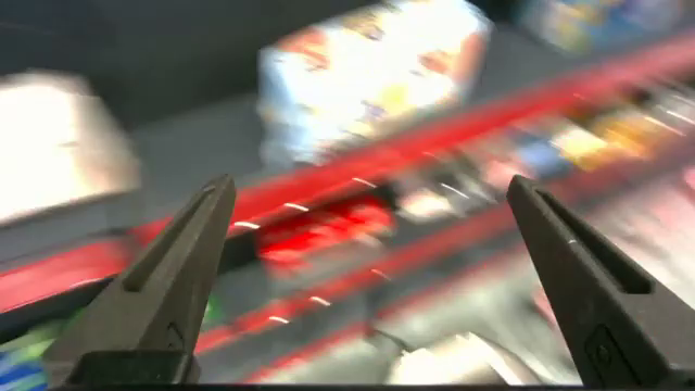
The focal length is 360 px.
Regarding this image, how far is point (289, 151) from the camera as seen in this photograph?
39.0cm

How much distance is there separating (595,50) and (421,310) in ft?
2.918

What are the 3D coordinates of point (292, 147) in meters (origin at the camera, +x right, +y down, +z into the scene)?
(-0.057, -0.055, 0.377)

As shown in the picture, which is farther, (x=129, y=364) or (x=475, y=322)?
(x=475, y=322)

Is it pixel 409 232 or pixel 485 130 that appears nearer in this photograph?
pixel 485 130

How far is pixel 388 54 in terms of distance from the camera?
328 mm

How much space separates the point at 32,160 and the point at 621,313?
38.5 centimetres

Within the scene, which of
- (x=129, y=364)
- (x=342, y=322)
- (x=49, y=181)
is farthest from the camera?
(x=342, y=322)

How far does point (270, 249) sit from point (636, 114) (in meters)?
1.008

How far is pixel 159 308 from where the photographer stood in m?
0.074

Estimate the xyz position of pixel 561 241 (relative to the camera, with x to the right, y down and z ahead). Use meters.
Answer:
(0.056, 0.011, 0.093)

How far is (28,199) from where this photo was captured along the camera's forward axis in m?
0.322

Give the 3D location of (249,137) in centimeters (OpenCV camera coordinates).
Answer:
(-11.0, -7.1, 40.4)

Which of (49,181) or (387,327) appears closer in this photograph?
(49,181)

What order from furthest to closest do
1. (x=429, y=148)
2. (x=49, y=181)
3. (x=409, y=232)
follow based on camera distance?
1. (x=409, y=232)
2. (x=429, y=148)
3. (x=49, y=181)

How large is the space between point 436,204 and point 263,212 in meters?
0.519

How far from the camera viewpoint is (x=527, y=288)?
1.205 metres

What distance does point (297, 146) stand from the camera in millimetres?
370

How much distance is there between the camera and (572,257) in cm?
8.9

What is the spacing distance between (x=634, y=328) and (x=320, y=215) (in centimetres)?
63.0

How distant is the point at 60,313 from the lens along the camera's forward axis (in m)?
0.710

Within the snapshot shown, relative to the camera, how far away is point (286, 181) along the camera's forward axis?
1.228ft

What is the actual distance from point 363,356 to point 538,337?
22.26 inches
